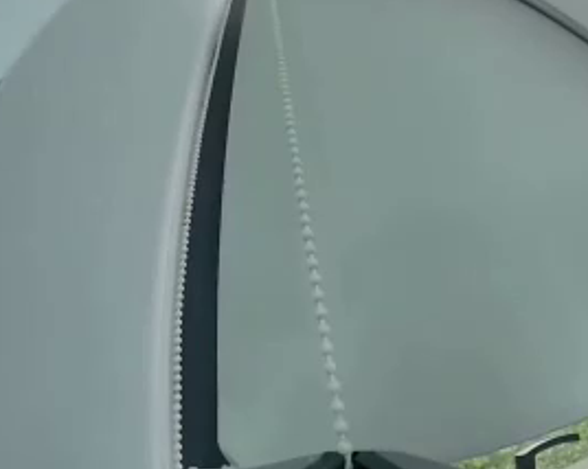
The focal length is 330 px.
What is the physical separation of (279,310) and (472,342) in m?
0.152

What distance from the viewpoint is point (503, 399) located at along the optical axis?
7.89 inches

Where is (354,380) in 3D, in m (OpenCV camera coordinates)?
(0.039, 0.097, 0.203)

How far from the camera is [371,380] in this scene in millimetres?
204

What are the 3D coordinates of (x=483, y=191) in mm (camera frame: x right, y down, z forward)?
(193, -50, 312)

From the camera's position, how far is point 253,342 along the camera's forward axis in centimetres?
21.2

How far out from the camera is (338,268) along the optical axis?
0.247 m

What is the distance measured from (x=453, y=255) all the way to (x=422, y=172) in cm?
9.4

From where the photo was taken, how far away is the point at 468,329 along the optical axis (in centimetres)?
22.9

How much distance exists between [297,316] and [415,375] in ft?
0.312

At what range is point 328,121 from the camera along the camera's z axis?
335 mm

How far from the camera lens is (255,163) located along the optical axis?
29.6 centimetres

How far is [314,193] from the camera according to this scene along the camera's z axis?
28.3 centimetres

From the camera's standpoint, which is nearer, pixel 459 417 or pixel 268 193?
pixel 459 417

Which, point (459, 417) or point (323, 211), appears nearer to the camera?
point (459, 417)

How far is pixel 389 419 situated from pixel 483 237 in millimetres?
190
